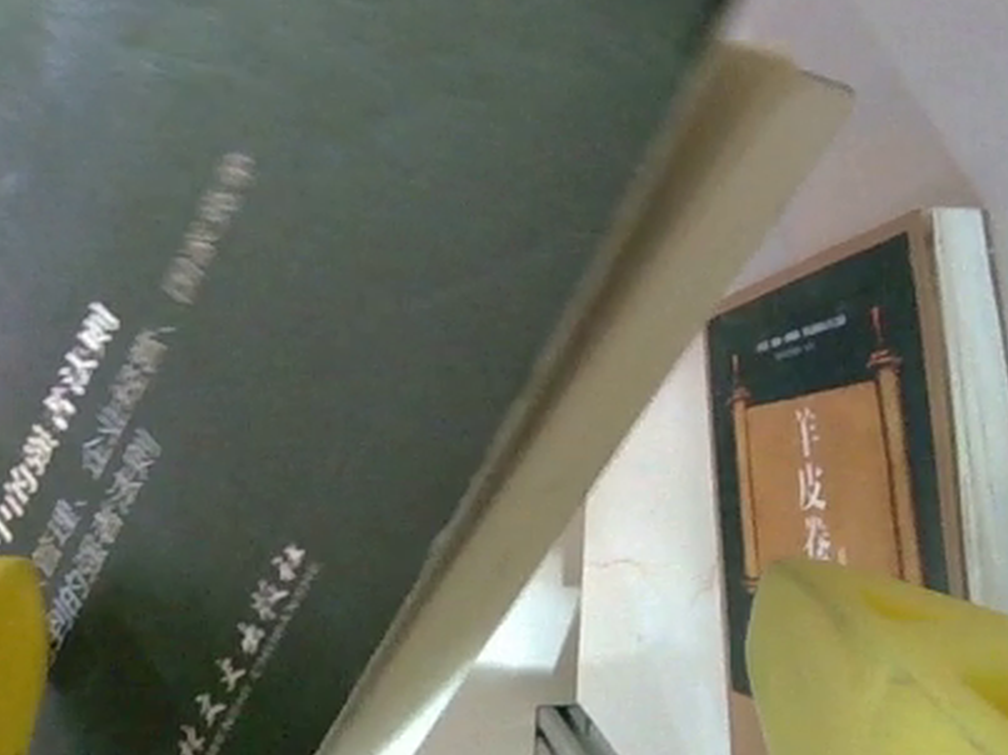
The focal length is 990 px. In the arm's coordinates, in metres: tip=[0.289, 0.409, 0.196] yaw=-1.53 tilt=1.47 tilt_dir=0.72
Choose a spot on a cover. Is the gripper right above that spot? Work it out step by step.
Cover: pixel (166, 311)
Going straight down, the gripper lands at: (399, 611)
Gap right in the picture ≈ 0.011 m (as if seen from straight overhead; perspective puts the point's pixel left of the landing spot)
Gap up in the picture ≈ 0.026 m
Picture right, in the arm's axes = (cos(yaw), sin(yaw)) = (cos(-1.53), sin(-1.53)) = (0.041, -0.999)
Picture up, in the arm's axes = (-sin(yaw), cos(yaw)) = (0.999, 0.041)
Move = gap right × picture right + gap up × picture up = 0.011 × (0.041, -0.999) + 0.026 × (0.999, 0.041) = (0.026, -0.010) m
Goal = tip + move = (0.289, 0.409) + (0.026, -0.010) = (0.315, 0.399) m
Length of the move = √(0.026² + (-0.010)²) = 0.028 m
Lined up (within 0.02 m)? 0.028 ≥ 0.02, so no
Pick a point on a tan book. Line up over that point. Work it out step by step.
Tan book: pixel (834, 486)
Going straight down, the gripper lands at: (399, 611)
Gap right in the picture ≈ -0.183 m (as if seen from straight overhead; perspective puts the point's pixel right of the landing spot)
Gap up in the picture ≈ 0.053 m
Picture right, in the arm's axes = (cos(yaw), sin(yaw)) = (cos(-1.53), sin(-1.53)) = (0.041, -0.999)
Picture up, in the arm's axes = (-sin(yaw), cos(yaw)) = (0.999, 0.041)
Move = gap right × picture right + gap up × picture up = -0.183 × (0.041, -0.999) + 0.053 × (0.999, 0.041) = (0.045, 0.185) m
Goal = tip + move = (0.289, 0.409) + (0.045, 0.185) = (0.334, 0.594) m
Length of the move = √(0.045² + 0.185²) = 0.190 m
Lined up already (within 0.02 m)? 0.190 ≥ 0.02, so no
